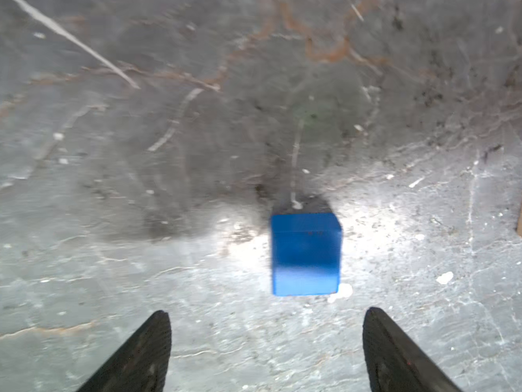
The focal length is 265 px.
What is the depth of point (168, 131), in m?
0.109
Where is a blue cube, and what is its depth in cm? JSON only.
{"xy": [306, 254], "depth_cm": 10.9}
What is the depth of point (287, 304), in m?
0.135
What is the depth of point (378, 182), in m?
0.116
